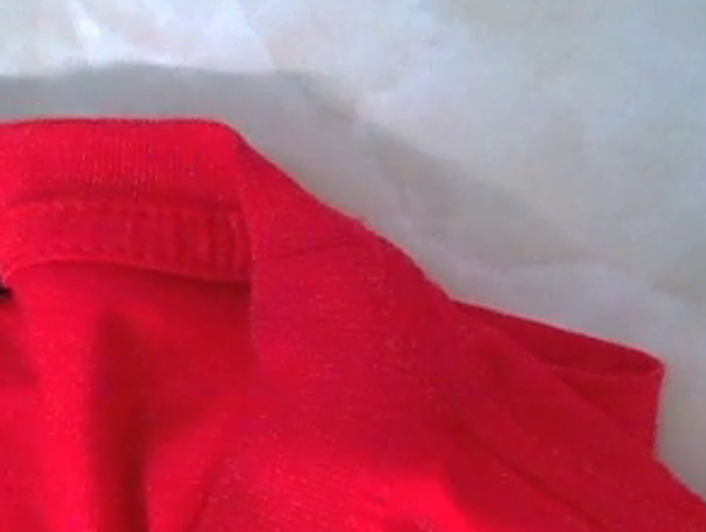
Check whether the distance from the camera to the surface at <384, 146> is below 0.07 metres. no
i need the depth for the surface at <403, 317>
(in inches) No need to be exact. 5
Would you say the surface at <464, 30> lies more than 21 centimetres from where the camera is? no
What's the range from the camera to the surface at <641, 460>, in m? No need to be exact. 0.13
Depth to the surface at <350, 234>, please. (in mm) 132
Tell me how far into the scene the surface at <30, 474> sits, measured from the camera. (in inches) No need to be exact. 6
